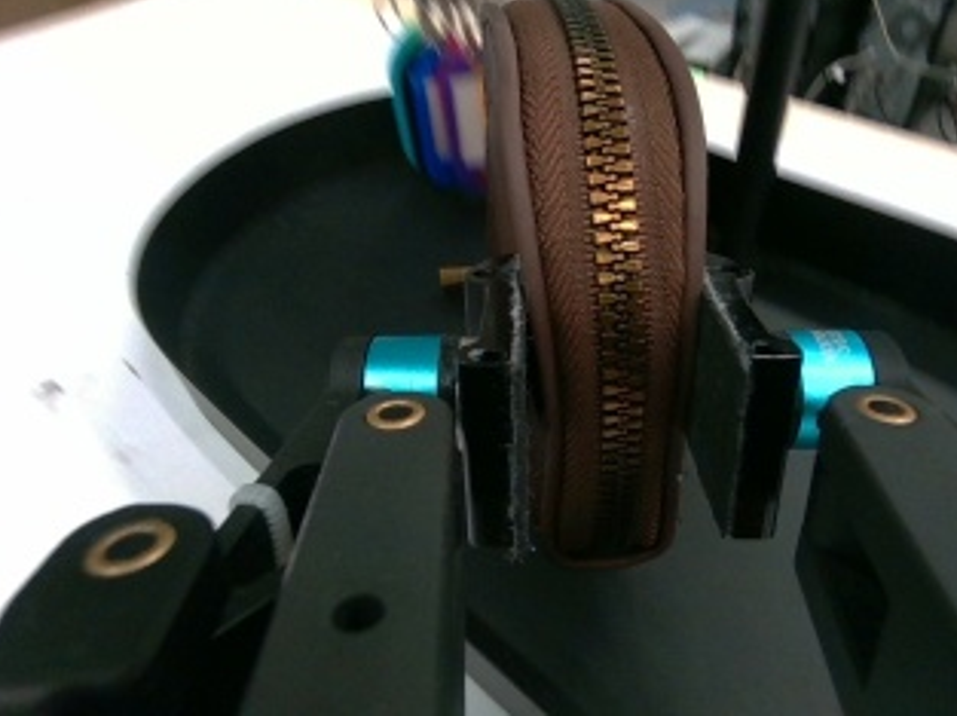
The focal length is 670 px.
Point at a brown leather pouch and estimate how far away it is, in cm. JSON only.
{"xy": [597, 151], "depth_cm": 9.6}
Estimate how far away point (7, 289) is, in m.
0.222
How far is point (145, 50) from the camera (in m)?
0.363
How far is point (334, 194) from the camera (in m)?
0.249
